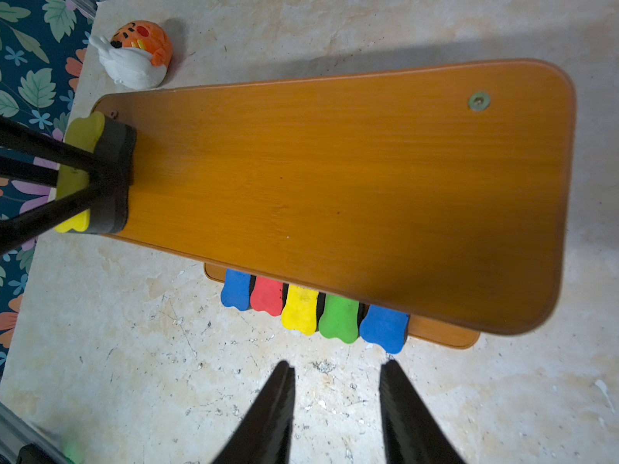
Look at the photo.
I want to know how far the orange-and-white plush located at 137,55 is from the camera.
37.0 cm.
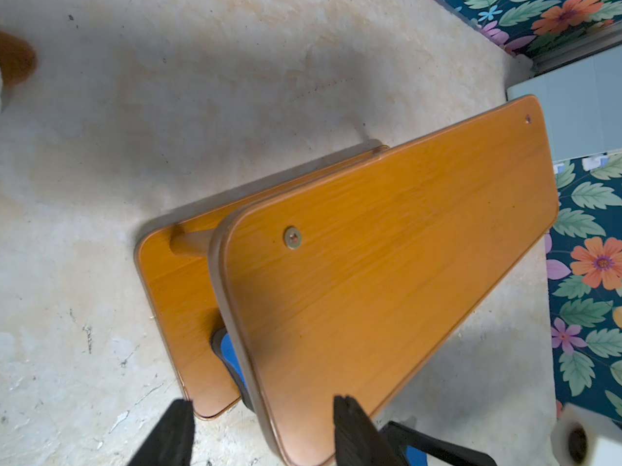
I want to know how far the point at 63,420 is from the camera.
18.3 cm.
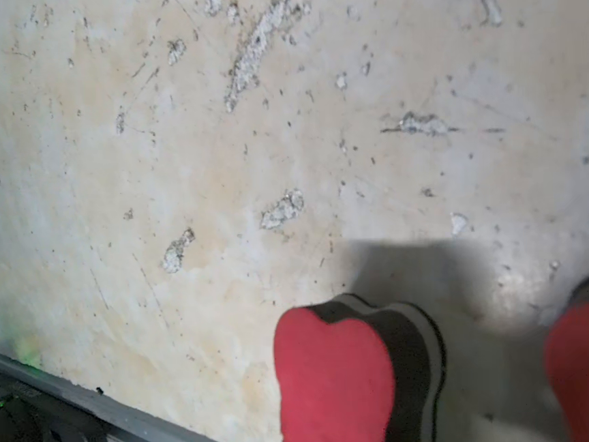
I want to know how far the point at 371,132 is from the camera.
11.2 cm.
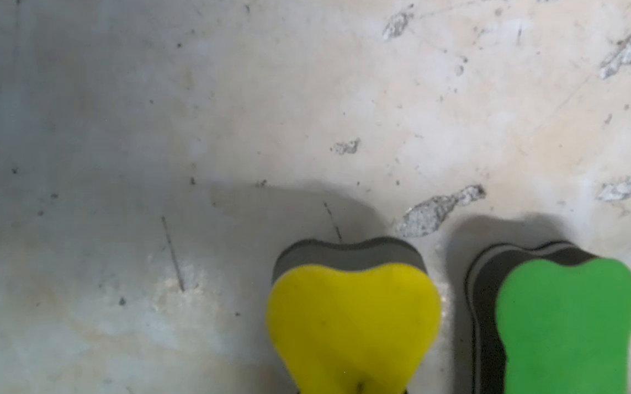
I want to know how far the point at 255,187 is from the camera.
10.5 cm.
